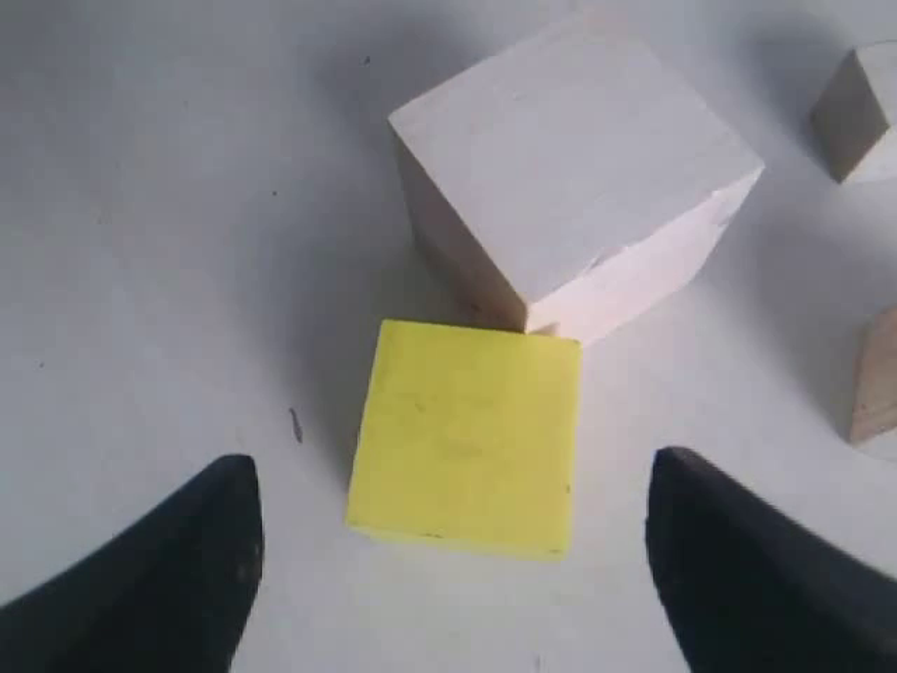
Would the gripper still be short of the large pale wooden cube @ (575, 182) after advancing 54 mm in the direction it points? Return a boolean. True
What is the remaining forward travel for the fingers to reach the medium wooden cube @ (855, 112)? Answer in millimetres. About 173 mm.
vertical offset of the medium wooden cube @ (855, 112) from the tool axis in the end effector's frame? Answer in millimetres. 51 mm up.
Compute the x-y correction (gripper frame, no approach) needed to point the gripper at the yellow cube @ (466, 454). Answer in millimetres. 5 mm right and 29 mm down.
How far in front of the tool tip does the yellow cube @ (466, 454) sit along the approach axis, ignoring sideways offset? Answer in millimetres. About 61 mm.
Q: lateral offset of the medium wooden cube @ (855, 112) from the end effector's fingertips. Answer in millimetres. 157 mm right.
